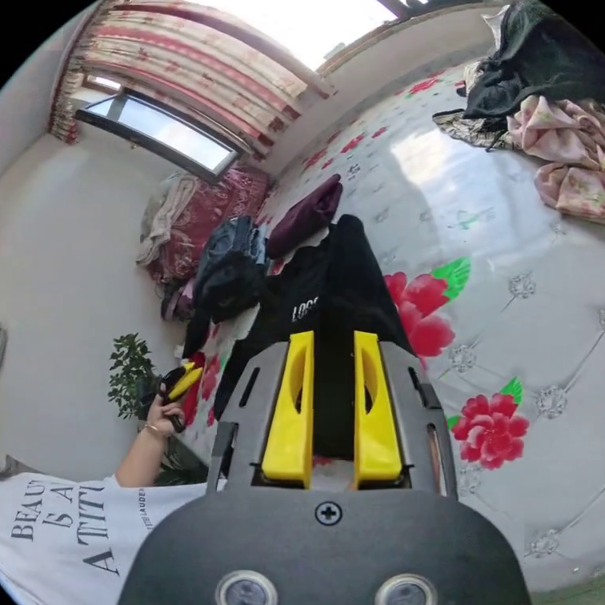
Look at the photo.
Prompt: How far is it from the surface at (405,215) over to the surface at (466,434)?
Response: 399 millimeters

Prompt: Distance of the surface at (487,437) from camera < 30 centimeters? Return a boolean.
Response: true

